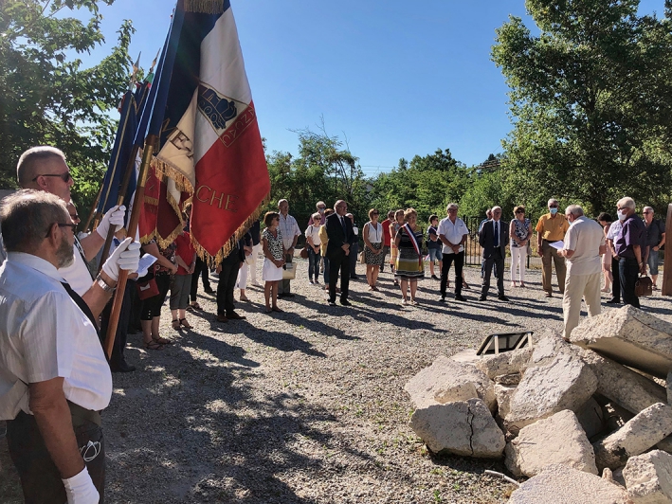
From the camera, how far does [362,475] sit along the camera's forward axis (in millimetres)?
3621

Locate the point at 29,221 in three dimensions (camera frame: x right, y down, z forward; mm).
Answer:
(-1107, -111, 1813)

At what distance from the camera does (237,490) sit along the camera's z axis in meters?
3.39

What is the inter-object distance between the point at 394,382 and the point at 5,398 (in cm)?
434

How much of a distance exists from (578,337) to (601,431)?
763 mm

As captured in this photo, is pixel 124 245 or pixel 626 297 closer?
pixel 124 245

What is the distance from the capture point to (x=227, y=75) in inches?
136

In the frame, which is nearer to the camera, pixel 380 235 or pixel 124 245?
pixel 124 245

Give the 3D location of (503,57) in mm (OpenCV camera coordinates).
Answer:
(7834, -9088, 22894)

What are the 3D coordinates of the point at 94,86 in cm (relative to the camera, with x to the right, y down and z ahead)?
(-359, -246, 742)

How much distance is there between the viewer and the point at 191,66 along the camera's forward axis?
337cm

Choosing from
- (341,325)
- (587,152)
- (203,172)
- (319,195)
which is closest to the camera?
(203,172)

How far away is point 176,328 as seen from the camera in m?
8.09

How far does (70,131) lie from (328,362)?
524 centimetres

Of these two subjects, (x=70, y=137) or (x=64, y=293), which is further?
(x=70, y=137)

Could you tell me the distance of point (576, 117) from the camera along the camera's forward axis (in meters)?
22.2

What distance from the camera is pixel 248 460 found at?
3820 mm

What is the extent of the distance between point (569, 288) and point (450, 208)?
361 centimetres

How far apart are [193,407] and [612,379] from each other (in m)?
3.79

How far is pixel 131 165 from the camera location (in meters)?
3.05

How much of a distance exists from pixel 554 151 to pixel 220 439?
21851mm

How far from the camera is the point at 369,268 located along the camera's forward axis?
40.9 feet

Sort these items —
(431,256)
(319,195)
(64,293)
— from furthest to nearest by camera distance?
(319,195)
(431,256)
(64,293)
